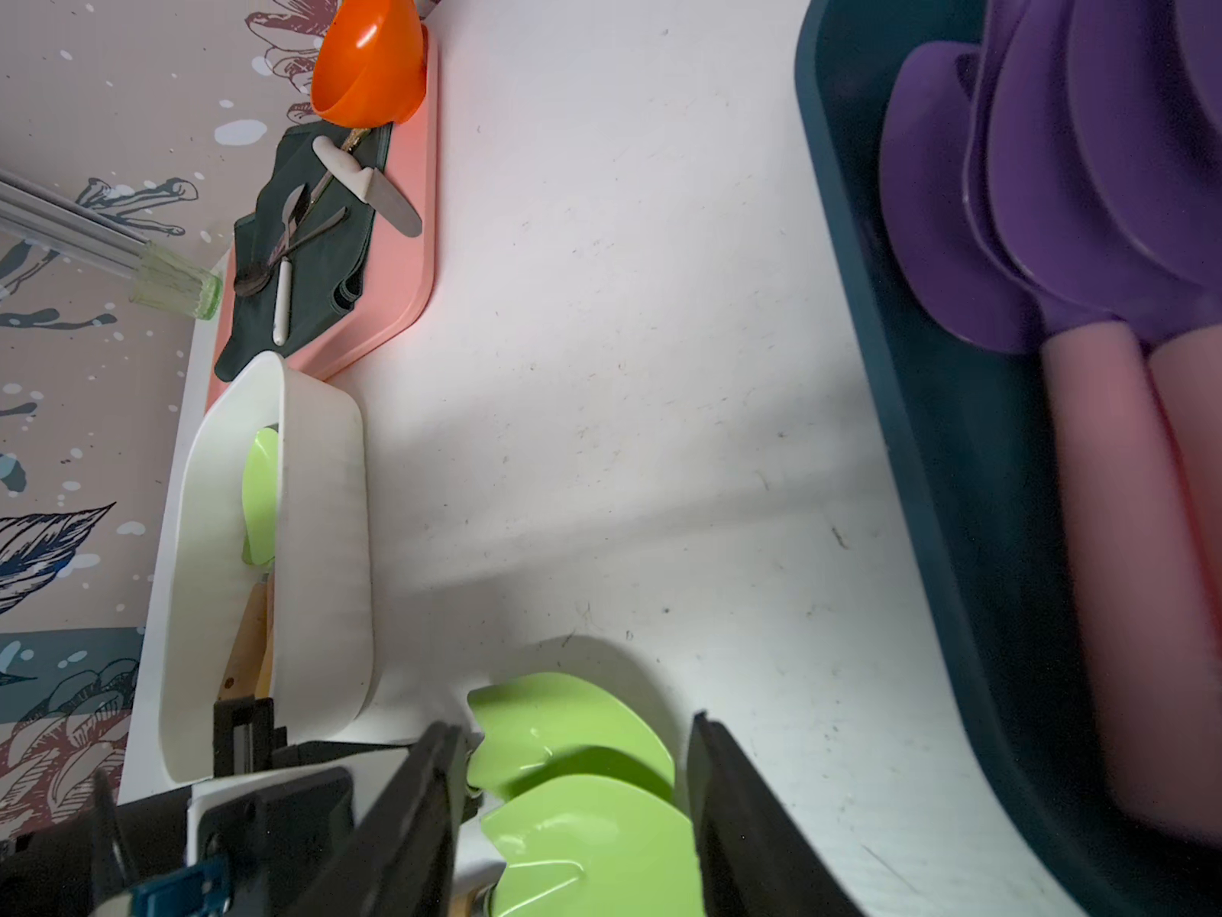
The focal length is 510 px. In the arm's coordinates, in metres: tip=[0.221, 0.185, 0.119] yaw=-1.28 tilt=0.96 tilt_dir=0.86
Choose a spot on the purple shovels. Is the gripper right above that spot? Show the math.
Purple shovels: at (1112, 196)
Spot straight below the gripper: (763, 690)
Gap right in the image: about 0.103 m
Gap up in the image: about 0.107 m
Image right, in the arm's axes = (cos(yaw), sin(yaw)) = (cos(-1.28), sin(-1.28)) = (0.287, -0.958)
Image up, in the arm's axes = (-sin(yaw), cos(yaw)) = (0.958, 0.287)
Move = gap right * image right + gap up * image up = 0.103 * (0.287, -0.958) + 0.107 * (0.958, 0.287) = (0.132, -0.068) m
New position = tip + move = (0.221, 0.185) + (0.132, -0.068) = (0.353, 0.117) m
Distance to move = sqrt(0.132^2 + (-0.068)^2) = 0.148 m
Lined up (within 0.02 m)? 0.148 >= 0.02, so no
